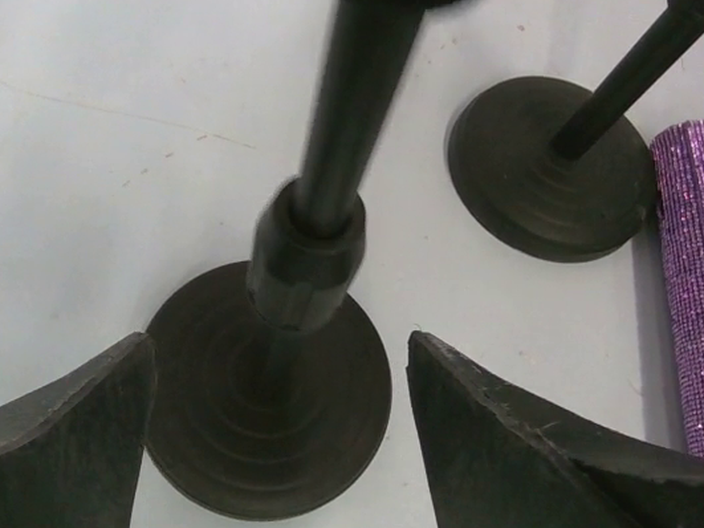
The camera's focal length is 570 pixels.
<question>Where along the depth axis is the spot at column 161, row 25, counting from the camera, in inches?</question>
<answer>12.4 inches</answer>
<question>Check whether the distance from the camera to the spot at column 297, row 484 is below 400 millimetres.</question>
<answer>yes</answer>
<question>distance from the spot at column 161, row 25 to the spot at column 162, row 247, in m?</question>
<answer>0.139 metres</answer>
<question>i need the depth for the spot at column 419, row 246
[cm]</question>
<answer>28.9 centimetres</answer>
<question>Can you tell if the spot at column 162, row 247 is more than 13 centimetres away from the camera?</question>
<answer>yes</answer>
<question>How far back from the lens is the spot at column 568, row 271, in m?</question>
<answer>0.302 metres</answer>
